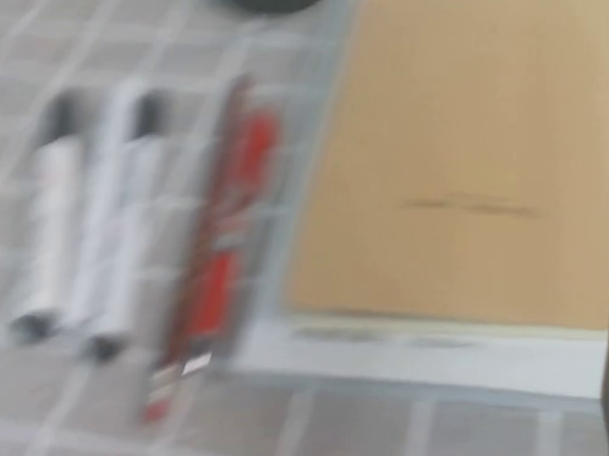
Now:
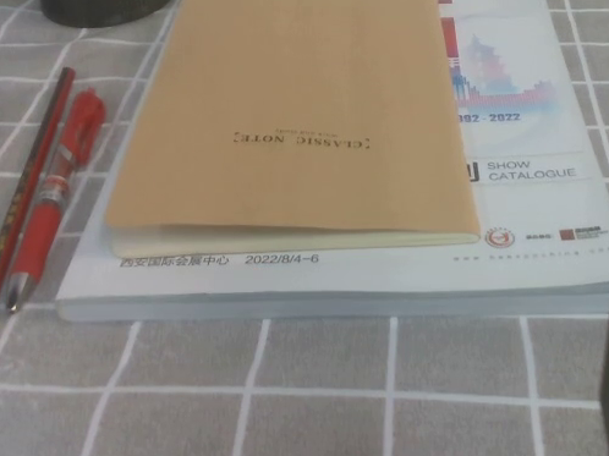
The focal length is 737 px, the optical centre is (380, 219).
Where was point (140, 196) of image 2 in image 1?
[311, 269]
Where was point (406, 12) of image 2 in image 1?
[585, 29]
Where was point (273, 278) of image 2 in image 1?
[436, 366]
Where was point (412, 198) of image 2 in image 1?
[582, 286]
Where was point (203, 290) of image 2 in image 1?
[369, 372]
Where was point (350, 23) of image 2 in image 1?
[522, 45]
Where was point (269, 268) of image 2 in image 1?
[432, 353]
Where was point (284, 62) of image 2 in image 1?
[452, 101]
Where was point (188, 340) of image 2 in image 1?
[354, 418]
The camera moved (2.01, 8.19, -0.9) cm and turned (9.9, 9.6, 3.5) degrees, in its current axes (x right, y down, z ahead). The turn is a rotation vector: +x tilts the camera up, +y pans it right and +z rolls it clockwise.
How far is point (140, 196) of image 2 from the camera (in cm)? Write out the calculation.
Match in image 1: (311, 269)
Lens distortion: small
With the camera's turn undone = (311, 269) rotated by (-9.9, -9.6, -3.5) degrees = (187, 412)
Parallax in y = 412 - 196 = 216 px
Pixels from centre = 412 - 219 = 193 px
Depth = (focal length · move down - pixels from centre · move ahead) / parallax = (737 · 8.19 - 193 · (-0.9)) / 216 = (6036.03 - (-173.7)) / 216 = 6209.73 / 216 = 28.7 cm
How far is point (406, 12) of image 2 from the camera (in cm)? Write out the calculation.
Match in image 1: (585, 29)
Lens distortion: small
With the camera's turn undone = (585, 29) rotated by (-9.9, -9.6, -3.5) degrees = (445, 156)
Parallax in y = 156 - 12 = 144 px
Pixels from centre = 156 - 219 = -63 px
Depth = (focal length · move down - pixels from centre · move ahead) / parallax = (737 · 8.19 - (-63) · (-0.9)) / 144 = (6036.03 - 56.7) / 144 = 5979.33 / 144 = 41.5 cm
